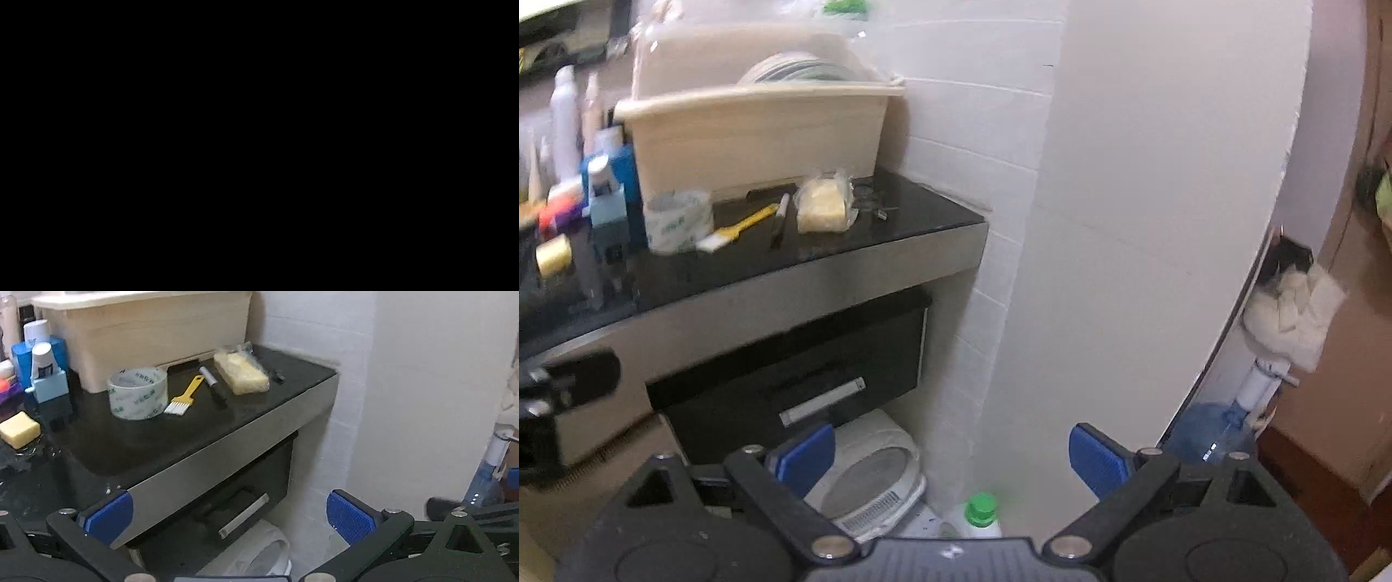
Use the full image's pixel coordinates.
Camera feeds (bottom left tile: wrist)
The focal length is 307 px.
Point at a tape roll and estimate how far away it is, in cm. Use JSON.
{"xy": [137, 392], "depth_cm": 36.9}
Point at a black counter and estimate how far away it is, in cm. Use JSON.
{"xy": [132, 439], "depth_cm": 34.7}
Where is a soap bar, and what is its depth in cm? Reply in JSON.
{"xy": [18, 429], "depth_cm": 31.6}
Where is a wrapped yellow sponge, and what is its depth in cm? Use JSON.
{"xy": [240, 373], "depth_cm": 47.0}
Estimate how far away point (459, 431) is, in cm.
45.3
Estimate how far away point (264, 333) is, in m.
0.69
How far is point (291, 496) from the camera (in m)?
0.82
